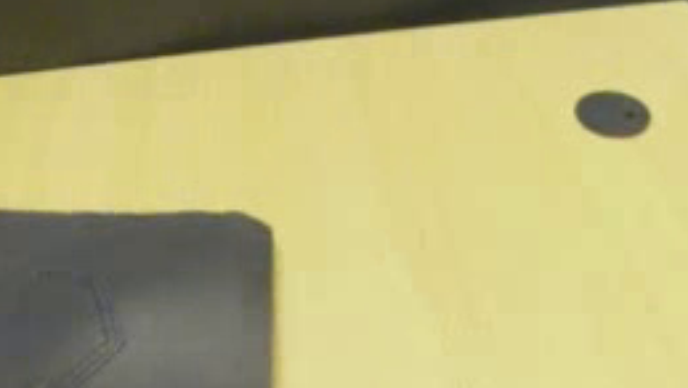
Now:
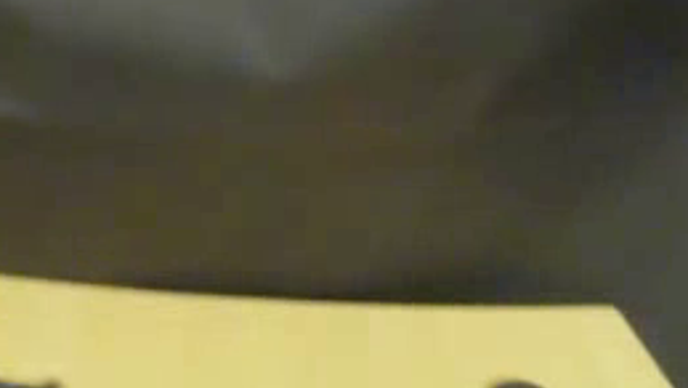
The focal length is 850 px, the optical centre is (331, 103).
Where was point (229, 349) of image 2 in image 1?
[286, 105]
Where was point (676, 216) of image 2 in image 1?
out of view
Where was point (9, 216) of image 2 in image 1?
[14, 5]
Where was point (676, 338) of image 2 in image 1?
out of view
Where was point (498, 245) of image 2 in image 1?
out of view
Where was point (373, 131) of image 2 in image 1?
out of view
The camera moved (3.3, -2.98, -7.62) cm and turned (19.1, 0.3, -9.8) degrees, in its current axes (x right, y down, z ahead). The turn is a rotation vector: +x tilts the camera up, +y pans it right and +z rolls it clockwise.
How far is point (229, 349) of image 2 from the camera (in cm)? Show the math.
Match in image 1: (286, 105)
Lens distortion: too large to triangulate
Estimated depth: about 64.5 cm
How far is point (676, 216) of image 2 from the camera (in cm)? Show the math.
Match in image 1: out of view, so can't triangulate
Estimated depth: about 73.6 cm
